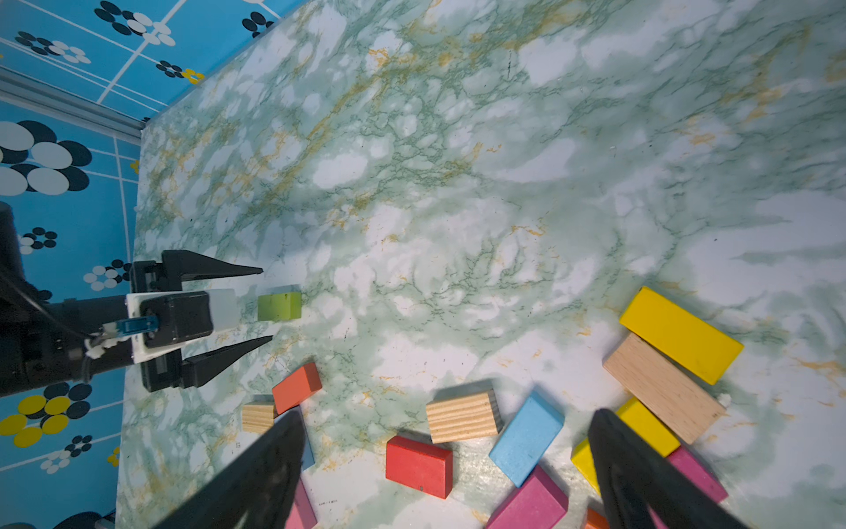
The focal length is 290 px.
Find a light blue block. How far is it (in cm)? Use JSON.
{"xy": [536, 425], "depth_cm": 21.1}
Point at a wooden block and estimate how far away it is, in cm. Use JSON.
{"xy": [677, 333], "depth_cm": 18.2}
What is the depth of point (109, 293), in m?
0.57
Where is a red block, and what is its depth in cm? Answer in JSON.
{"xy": [418, 463], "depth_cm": 24.3}
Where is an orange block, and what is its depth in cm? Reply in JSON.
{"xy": [301, 384], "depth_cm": 30.7}
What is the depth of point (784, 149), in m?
0.18
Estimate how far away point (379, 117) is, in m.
0.32
